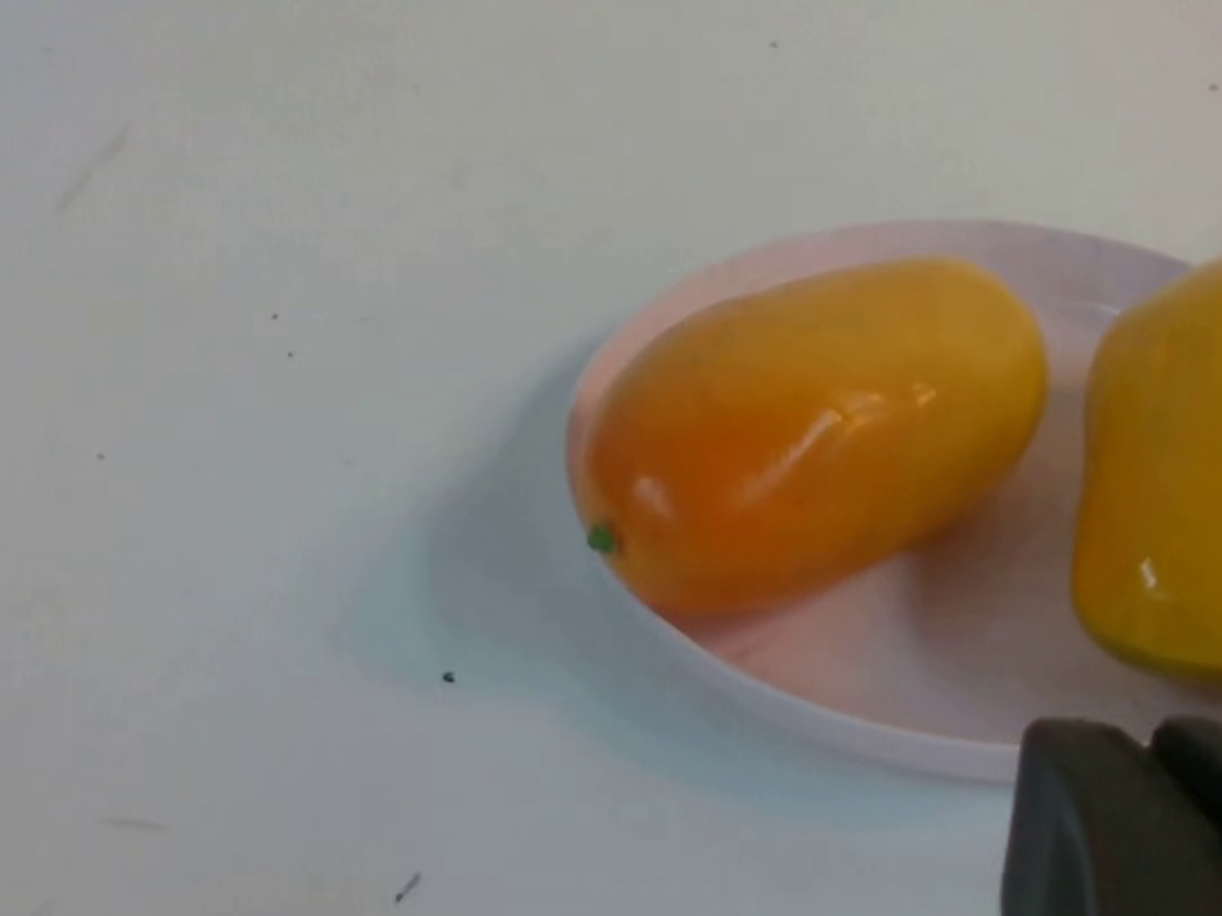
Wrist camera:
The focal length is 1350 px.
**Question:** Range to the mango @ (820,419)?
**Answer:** 26.3 centimeters or so.

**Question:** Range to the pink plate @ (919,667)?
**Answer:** 28.3 centimeters or so.

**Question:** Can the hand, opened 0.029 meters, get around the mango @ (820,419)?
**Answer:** no

